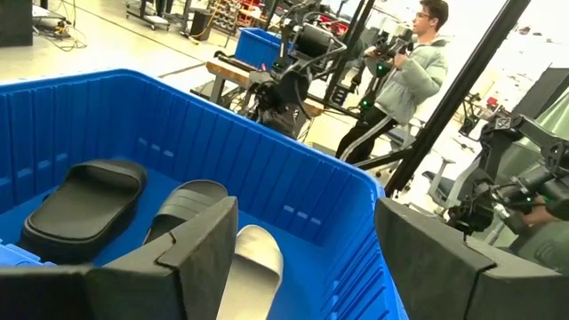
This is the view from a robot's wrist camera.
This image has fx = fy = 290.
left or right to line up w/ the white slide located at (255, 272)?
Left
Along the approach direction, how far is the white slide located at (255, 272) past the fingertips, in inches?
~11 inches
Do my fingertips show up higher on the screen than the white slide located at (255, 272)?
Yes
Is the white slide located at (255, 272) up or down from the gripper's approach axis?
Down
